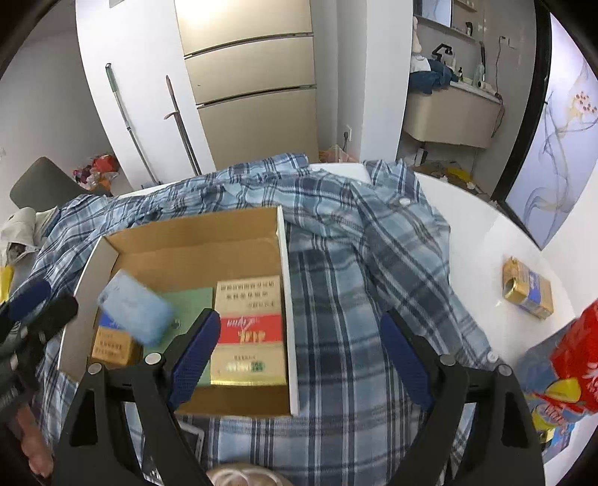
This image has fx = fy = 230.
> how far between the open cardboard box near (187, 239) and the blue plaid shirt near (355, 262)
18.4cm
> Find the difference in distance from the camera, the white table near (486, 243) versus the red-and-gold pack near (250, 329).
6.8cm
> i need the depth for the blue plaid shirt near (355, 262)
21.1cm
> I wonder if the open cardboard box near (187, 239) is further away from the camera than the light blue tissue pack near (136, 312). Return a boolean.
True
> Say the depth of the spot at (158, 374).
6.1cm
